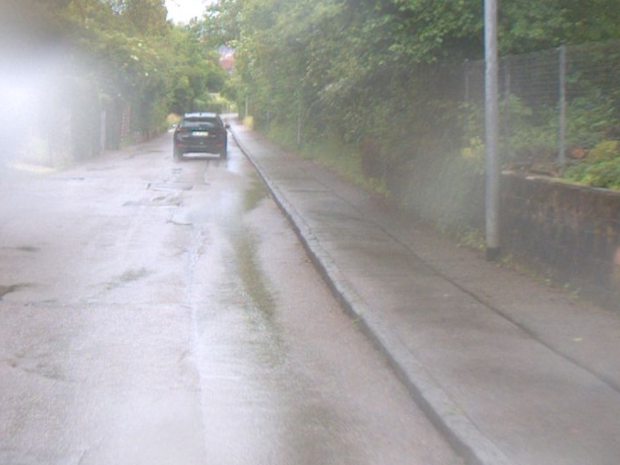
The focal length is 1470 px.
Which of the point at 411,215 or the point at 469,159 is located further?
the point at 411,215

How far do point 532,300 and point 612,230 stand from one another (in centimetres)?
98

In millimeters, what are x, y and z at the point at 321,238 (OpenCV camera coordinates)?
(127, 62, 17349)

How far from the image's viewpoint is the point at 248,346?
33.7ft

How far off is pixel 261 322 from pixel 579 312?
2.37 metres

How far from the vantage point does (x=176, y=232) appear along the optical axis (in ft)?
64.4

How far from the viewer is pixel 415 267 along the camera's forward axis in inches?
558

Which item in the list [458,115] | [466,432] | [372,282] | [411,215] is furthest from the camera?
[411,215]

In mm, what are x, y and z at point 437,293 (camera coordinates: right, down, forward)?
(1017, 460, 12067)

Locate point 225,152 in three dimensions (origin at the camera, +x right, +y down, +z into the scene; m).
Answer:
(-2.74, -2.46, 47.56)

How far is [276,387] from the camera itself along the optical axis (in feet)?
28.3

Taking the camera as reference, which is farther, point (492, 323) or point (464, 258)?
point (464, 258)

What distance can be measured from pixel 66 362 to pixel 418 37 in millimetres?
9154

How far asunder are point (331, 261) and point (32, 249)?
4168 mm

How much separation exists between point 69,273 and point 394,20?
5210 mm

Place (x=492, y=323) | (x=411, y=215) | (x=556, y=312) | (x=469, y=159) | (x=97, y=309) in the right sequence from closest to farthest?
(x=492, y=323), (x=556, y=312), (x=97, y=309), (x=469, y=159), (x=411, y=215)

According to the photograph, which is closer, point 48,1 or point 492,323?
point 492,323

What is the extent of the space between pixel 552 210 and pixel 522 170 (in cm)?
229

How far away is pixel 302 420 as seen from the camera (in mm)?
7613

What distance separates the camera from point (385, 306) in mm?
11259

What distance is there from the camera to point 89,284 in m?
14.0

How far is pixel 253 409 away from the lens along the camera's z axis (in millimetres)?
7964

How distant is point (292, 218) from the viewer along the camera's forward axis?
2079 centimetres
